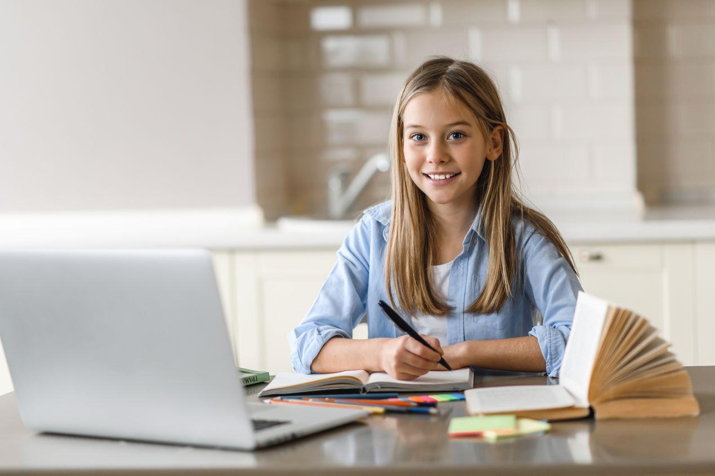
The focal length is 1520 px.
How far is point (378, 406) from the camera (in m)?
1.77
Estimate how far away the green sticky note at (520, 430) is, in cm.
166.4
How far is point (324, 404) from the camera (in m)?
1.80
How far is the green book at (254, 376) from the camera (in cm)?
200.9
